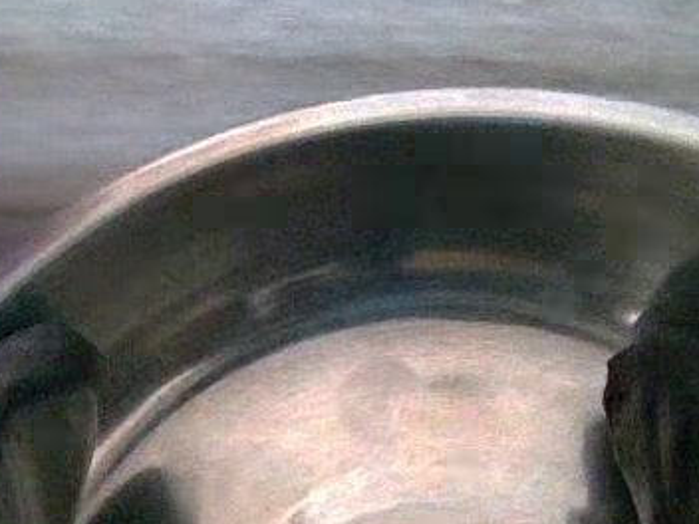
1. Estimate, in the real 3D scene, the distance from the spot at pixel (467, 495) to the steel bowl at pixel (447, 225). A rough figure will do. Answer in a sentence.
It comes to 38 millimeters.
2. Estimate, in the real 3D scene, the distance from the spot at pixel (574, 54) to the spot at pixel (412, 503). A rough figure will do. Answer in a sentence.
It comes to 90 millimeters.
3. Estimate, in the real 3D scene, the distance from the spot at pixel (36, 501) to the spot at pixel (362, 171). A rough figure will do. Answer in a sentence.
It comes to 61 millimeters.
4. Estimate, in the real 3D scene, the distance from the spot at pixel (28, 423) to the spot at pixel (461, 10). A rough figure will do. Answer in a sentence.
It comes to 124 millimeters.
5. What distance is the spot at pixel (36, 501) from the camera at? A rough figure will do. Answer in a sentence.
Its depth is about 74 millimeters.
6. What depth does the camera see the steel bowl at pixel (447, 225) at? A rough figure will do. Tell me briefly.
About 117 millimeters from the camera.
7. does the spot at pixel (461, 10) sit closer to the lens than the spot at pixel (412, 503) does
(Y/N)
N
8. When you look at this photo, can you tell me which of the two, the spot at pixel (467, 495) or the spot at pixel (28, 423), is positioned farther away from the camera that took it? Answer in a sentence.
I'd go with the spot at pixel (467, 495).
